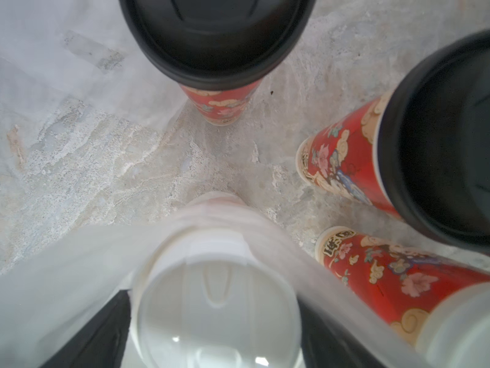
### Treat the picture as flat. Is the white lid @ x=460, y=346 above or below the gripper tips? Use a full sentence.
In the picture, the white lid @ x=460, y=346 is below the gripper tips.

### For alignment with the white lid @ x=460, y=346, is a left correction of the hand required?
no

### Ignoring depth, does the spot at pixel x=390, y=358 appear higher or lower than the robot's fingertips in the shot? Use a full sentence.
In the shot, the spot at pixel x=390, y=358 appears lower than the robot's fingertips.

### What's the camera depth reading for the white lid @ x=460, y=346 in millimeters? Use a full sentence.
From the viewpoint of this photo, the white lid @ x=460, y=346 is 94 mm away.

